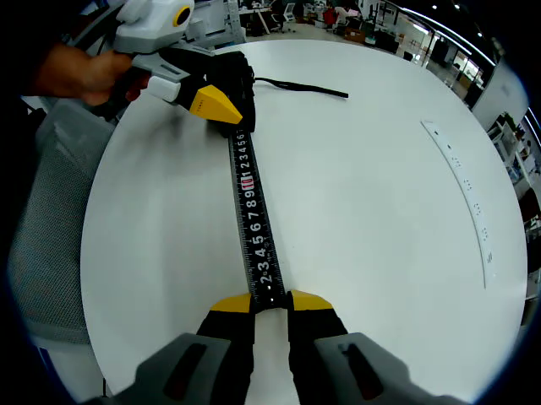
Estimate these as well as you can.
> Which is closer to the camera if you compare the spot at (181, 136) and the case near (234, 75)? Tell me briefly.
The case near (234, 75), by the look of it.
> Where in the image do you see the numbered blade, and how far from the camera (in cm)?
(252, 219), 12.9 cm
